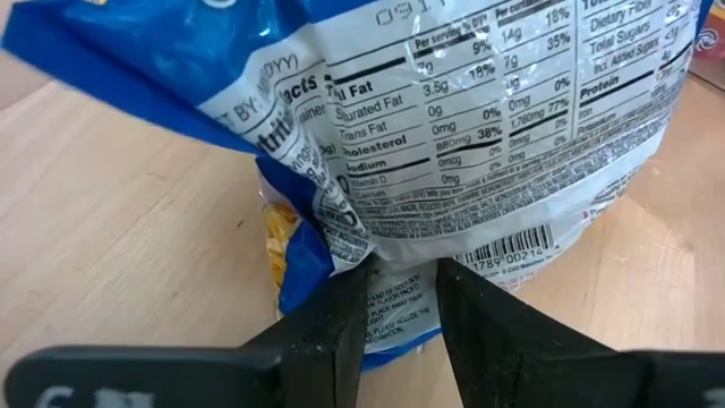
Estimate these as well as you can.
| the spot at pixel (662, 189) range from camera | 122 mm |
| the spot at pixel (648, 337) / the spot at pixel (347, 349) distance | 89 mm |
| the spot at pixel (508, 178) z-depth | 83 mm |
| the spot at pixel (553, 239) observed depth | 98 mm |
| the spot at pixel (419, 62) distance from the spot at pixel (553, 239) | 63 mm |
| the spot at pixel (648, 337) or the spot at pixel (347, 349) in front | the spot at pixel (347, 349) |
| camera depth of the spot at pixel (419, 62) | 64 mm |
